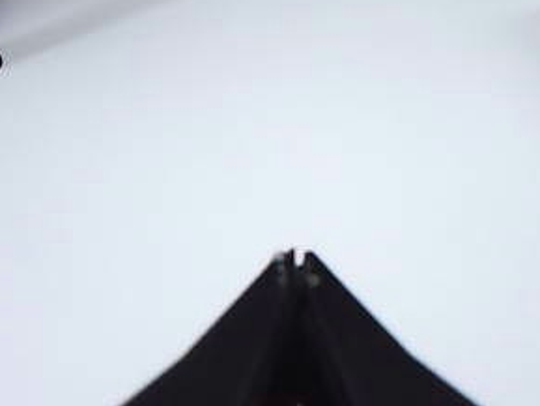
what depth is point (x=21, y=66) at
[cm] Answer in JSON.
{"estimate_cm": 41.3}
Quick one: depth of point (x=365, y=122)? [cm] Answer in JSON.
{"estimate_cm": 35.8}
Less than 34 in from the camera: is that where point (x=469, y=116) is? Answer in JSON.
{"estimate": true}
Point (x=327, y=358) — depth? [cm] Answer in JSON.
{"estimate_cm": 9.7}
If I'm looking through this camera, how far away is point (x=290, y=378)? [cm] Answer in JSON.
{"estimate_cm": 11.5}
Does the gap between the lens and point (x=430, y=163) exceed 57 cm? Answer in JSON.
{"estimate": false}
